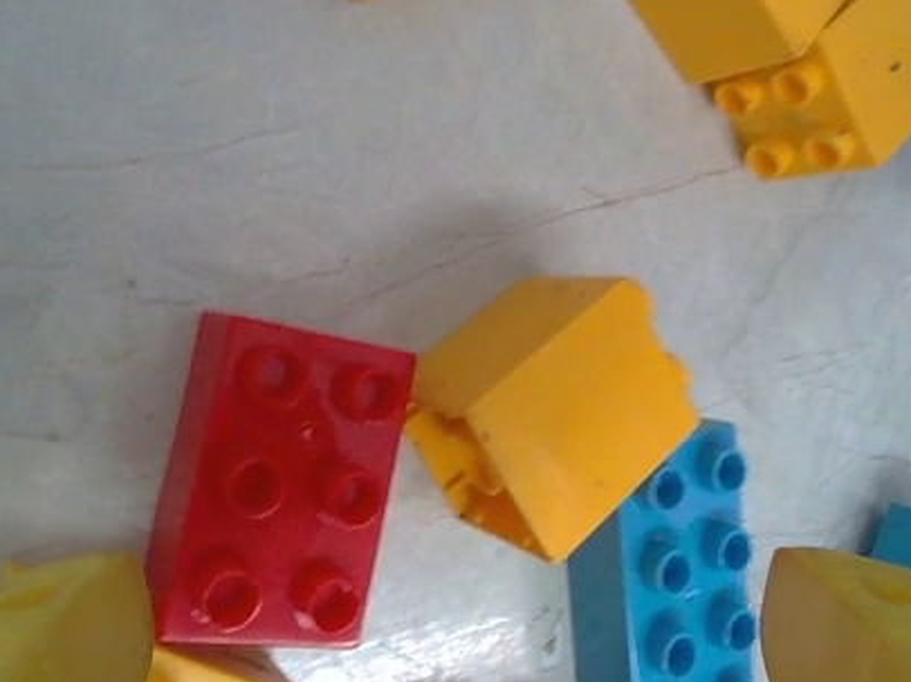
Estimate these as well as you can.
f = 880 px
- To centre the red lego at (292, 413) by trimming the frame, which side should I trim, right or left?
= right
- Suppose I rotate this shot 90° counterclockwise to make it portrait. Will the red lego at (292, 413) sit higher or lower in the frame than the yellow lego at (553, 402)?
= lower
